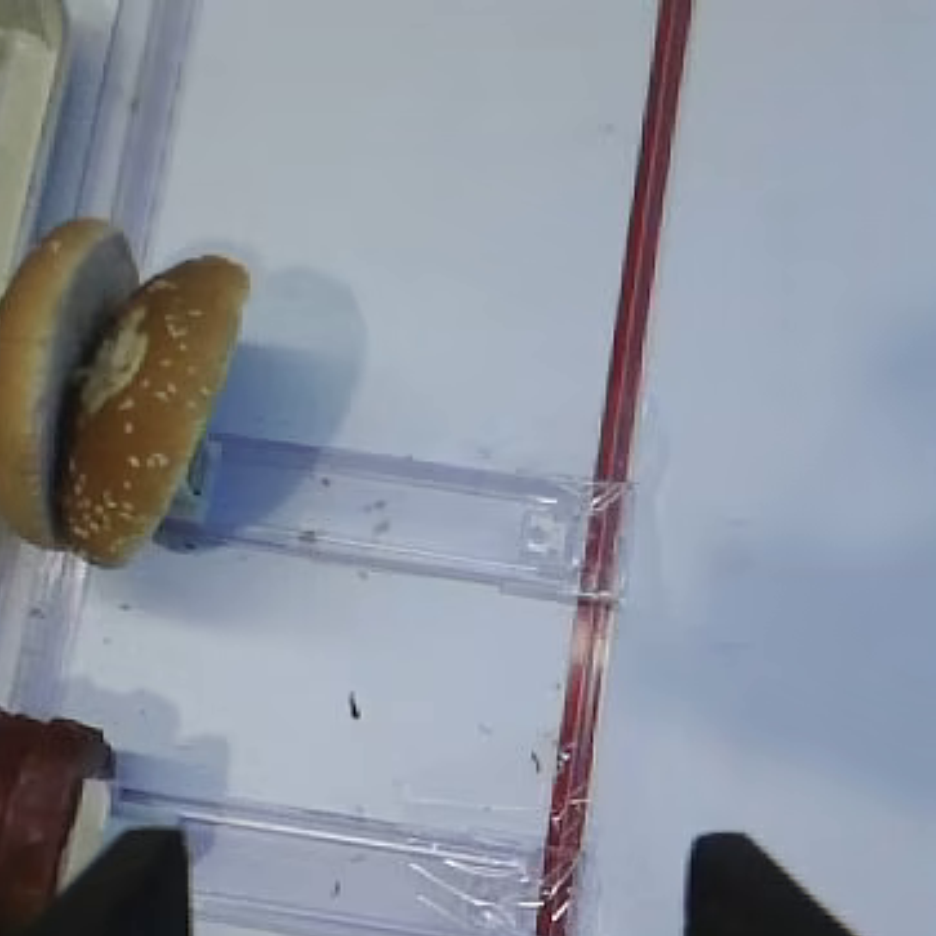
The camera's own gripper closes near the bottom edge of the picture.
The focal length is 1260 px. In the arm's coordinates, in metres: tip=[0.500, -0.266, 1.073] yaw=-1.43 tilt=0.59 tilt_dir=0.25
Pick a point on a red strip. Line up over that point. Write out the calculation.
Red strip: at (591, 638)
Spot straight below the gripper: (492, 869)
Error right in the image ≈ 0.030 m
Error up in the image ≈ 0.070 m
Image right, in the arm's axes = (cos(yaw), sin(yaw)) = (cos(-1.43), sin(-1.43)) = (0.140, -0.990)
Image up, in the arm's axes = (-sin(yaw), cos(yaw)) = (0.990, 0.140)
Move = error right × image right + error up × image up = 0.030 × (0.140, -0.990) + 0.070 × (0.990, 0.140) = (0.073, -0.020) m
New position = tip + move = (0.500, -0.266) + (0.073, -0.020) = (0.573, -0.286) m
Distance to move = √(0.073² + (-0.020)²) = 0.076 m
Lined up already (within 0.02 m)? 0.076 ≥ 0.02, so no
